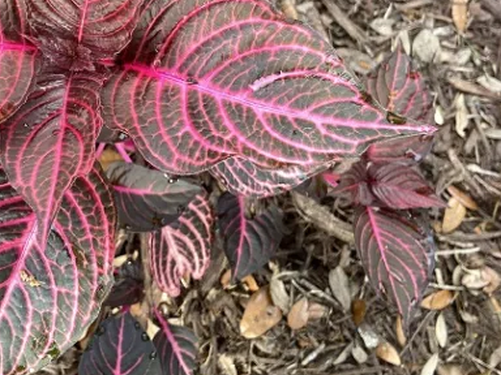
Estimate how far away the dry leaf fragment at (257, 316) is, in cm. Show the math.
Endpoints: (240, 333), (277, 307)
True size ≈ 3.1 cm
Size in pixels = √((277 − 240)² + (333 − 307)²) = 45 px
Focal length ≈ 950 px
Depth = focal length × true size ÷ size in pixels = 950 × 3.1 ÷ 45 = 65.4 cm
